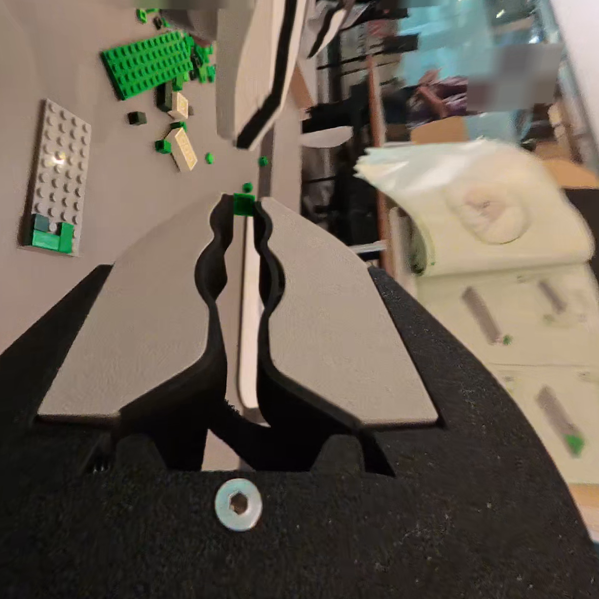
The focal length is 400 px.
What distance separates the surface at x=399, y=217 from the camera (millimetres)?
450 mm

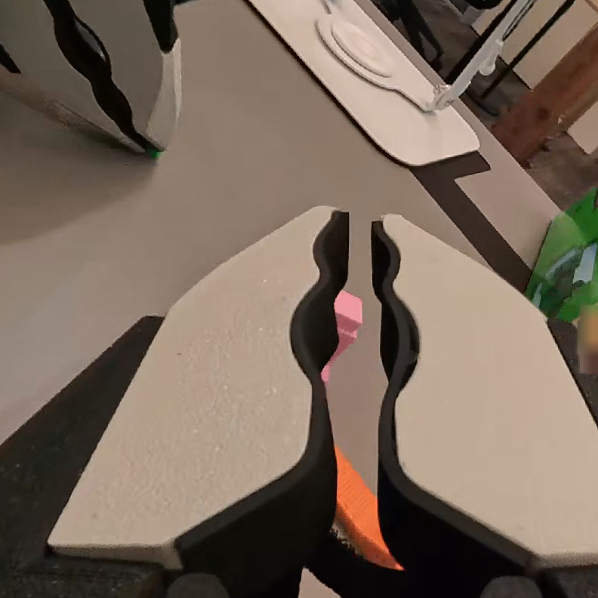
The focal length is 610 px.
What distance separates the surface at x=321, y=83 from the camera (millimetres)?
421 mm

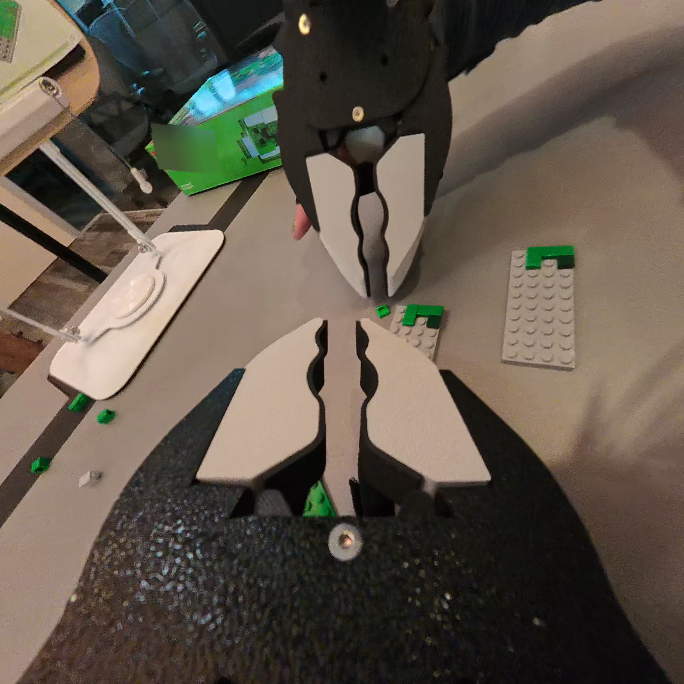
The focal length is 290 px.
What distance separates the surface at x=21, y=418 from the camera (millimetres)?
318 mm

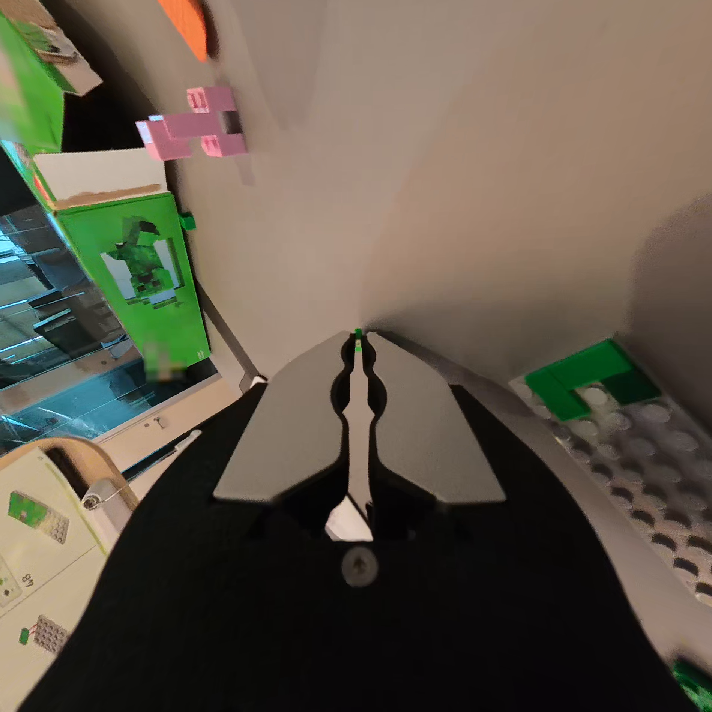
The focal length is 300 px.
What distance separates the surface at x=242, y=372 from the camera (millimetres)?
365 mm

